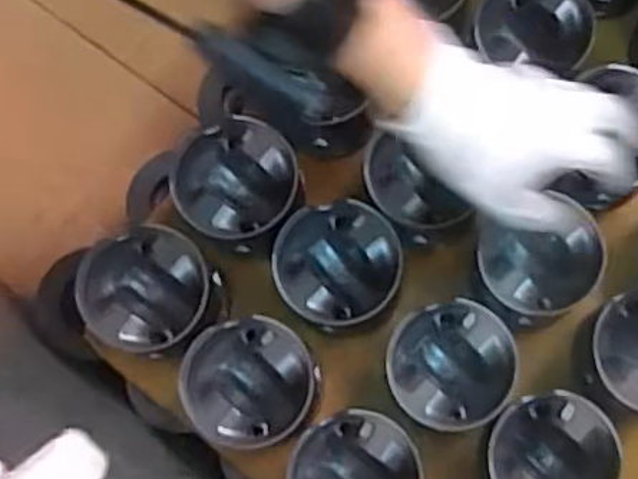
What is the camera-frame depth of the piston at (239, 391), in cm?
58.0
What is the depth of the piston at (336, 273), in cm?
59.8
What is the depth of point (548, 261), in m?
0.567
